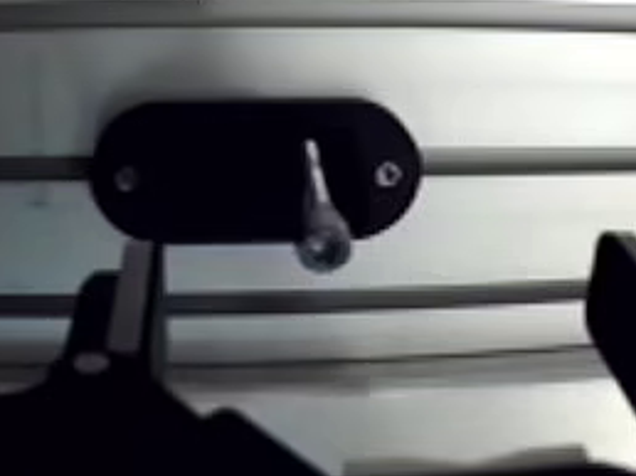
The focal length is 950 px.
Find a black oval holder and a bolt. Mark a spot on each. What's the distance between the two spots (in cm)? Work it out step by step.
Black oval holder: at (213, 159), depth ~ 28.8 cm
Bolt: at (319, 213), depth ~ 26.2 cm
Gap in the image plane ~ 3.3 cm
Depth gap = 28.8 - 26.2 = 2.6 cm
Straight-line distance = sqrt(gap in the image plane**2 + depth gap**2) = sqrt(3.3**2 + 2.6**2) = 4.2 cm
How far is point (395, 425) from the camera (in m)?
0.326
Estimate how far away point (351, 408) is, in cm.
32.2
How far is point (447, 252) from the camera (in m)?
0.317
